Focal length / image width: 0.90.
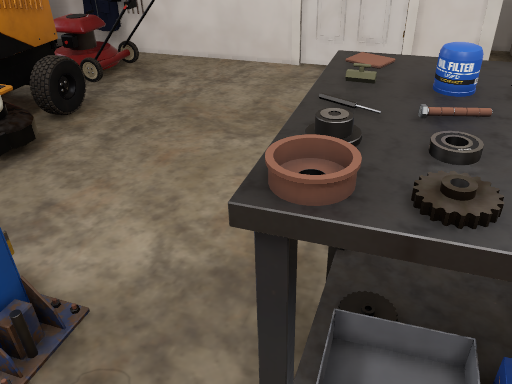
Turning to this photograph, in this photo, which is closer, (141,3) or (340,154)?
(340,154)

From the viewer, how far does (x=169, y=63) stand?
4004 mm

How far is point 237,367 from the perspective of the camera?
1380 millimetres

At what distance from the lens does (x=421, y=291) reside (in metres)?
1.23

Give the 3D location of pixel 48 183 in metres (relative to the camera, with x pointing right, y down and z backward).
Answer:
(-1.048, -0.043, -2.324)

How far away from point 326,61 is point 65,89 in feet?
6.65

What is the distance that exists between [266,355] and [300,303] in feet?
2.80

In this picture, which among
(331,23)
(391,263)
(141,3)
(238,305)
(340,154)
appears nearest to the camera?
(340,154)

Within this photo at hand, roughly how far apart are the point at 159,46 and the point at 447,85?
377.1 cm

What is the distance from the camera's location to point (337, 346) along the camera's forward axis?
1077mm

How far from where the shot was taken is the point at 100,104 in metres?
3.22

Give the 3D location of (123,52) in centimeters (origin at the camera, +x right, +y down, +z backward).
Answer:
(-112.4, -118.3, -390.4)

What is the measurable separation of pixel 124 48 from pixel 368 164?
12.376ft

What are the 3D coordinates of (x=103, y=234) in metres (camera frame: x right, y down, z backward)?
(-0.647, 0.180, -1.953)

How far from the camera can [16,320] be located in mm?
1314

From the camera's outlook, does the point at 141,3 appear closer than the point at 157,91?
No

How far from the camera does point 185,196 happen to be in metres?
2.19

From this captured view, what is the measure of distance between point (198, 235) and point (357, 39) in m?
2.41

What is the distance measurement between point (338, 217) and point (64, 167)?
7.296ft

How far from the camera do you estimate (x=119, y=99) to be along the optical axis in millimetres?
3297

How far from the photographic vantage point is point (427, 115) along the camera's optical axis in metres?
0.79

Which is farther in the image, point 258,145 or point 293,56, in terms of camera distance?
point 293,56

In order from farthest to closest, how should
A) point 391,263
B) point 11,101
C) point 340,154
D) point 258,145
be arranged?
point 11,101 > point 258,145 > point 391,263 > point 340,154
